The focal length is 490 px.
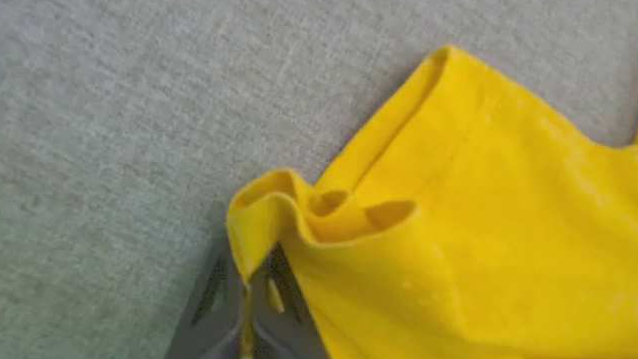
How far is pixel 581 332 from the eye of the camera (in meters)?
0.137

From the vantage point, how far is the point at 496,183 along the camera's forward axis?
130mm

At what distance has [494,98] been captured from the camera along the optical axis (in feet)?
0.423

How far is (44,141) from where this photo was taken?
83 millimetres

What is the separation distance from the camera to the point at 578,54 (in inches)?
6.01

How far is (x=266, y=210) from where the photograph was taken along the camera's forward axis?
0.296ft

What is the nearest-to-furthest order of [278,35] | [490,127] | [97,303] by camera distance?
1. [97,303]
2. [278,35]
3. [490,127]

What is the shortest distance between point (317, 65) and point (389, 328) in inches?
2.36

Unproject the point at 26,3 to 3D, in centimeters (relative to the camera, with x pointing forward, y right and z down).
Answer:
(8.4, -5.4, -3.3)

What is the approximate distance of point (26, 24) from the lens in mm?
83

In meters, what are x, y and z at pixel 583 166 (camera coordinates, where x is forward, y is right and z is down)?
(0.136, 0.066, -0.003)

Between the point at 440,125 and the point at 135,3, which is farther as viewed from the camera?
the point at 440,125

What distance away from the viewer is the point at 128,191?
0.293ft

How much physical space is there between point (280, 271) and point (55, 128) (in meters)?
0.050

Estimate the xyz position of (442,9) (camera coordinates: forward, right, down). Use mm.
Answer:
(131, 30, -42)

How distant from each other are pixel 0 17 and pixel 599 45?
157mm

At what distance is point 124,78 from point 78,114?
0.011m

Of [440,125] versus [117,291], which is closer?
[117,291]

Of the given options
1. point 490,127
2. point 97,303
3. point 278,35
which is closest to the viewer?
point 97,303

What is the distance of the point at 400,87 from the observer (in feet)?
0.399

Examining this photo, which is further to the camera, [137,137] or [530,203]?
[530,203]

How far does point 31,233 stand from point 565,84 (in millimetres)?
141
